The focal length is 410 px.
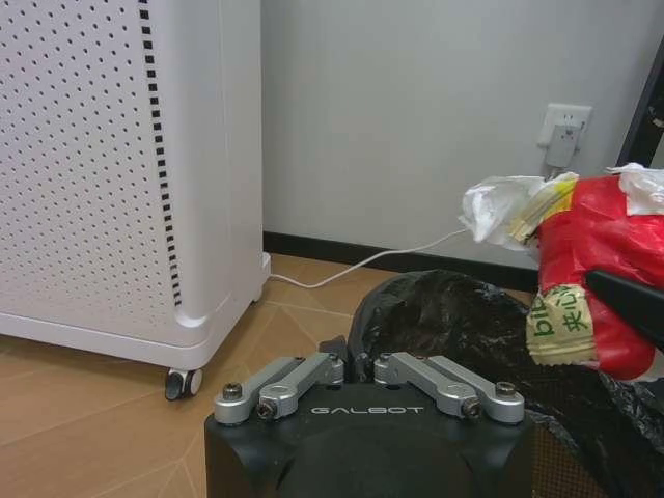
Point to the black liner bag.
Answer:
(457, 323)

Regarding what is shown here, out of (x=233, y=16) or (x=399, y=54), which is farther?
(x=399, y=54)

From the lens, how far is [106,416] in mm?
583

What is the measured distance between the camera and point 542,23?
77.2 centimetres

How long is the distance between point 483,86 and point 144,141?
68.2 cm

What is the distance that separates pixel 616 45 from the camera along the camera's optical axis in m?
0.762

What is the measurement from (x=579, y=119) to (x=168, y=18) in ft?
2.533

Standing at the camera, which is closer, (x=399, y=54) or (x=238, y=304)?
(x=238, y=304)

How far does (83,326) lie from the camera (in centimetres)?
60.2

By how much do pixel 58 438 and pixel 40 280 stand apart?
0.720ft

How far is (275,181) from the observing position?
102.8 centimetres

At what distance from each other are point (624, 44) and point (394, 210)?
1.779ft

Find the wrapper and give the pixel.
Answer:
(568, 257)

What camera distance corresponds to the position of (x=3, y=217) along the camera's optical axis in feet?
1.791

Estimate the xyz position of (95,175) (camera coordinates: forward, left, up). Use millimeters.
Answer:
(491, 290, 97)

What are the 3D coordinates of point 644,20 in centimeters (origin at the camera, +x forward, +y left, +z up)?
(73.8, -56.4, 43.0)

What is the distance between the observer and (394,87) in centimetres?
87.6

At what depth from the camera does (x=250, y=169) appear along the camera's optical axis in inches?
26.94

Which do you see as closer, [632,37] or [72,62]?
[72,62]
